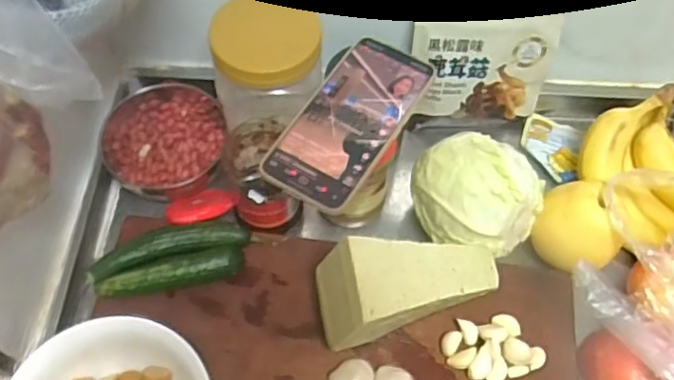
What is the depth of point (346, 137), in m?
0.490
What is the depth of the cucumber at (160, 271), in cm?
53.2
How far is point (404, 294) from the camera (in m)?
0.457
